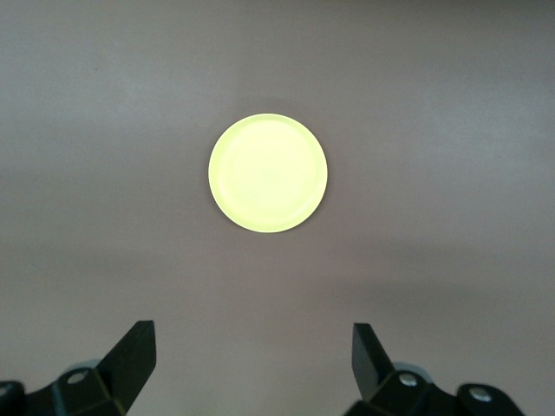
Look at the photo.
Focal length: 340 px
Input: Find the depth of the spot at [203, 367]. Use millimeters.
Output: 593 millimetres
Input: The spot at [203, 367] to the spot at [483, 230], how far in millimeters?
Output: 536 millimetres
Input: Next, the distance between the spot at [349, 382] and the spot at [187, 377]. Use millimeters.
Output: 290 millimetres
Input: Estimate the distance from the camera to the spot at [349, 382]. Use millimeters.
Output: 595 millimetres
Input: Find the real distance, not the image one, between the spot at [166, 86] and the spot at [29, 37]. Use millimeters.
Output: 220 millimetres
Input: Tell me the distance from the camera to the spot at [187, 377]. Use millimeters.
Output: 596 millimetres
